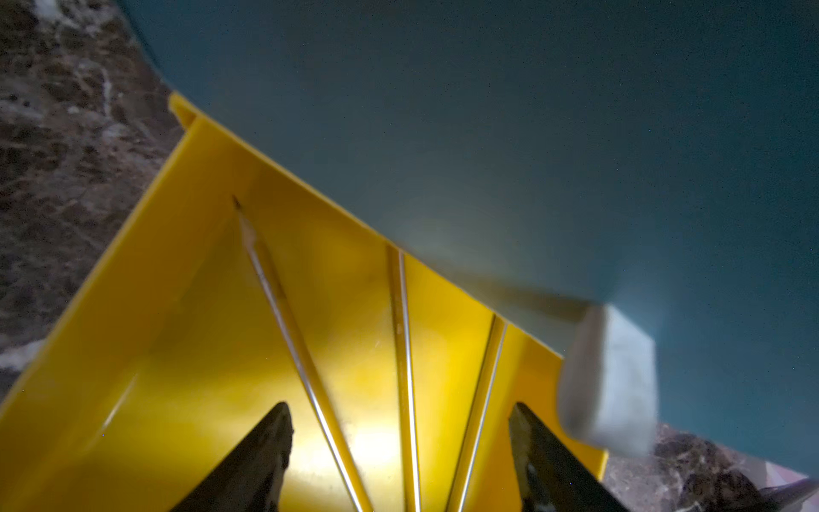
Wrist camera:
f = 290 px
Where's the white eraser relative to the claw, left or right? right
Relative to the claw's center line in the wrist camera, how far up or down is the white eraser? up 5 cm
